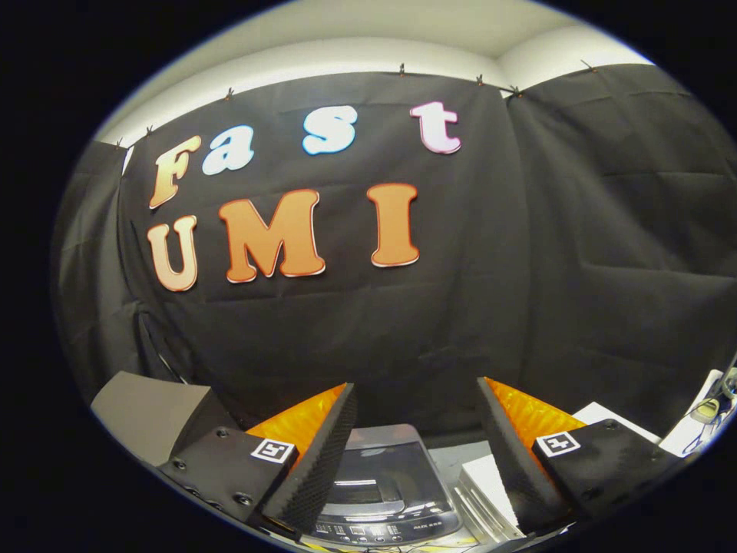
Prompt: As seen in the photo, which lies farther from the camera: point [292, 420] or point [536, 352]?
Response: Point [536, 352]

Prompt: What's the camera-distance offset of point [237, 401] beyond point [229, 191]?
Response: 18.8 cm

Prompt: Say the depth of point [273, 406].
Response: 96.6 cm

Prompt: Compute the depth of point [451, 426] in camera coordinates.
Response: 99.3 cm

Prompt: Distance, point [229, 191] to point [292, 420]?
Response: 96.7 cm

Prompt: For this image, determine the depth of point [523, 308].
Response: 88.7 cm

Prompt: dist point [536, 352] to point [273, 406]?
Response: 120.7 cm

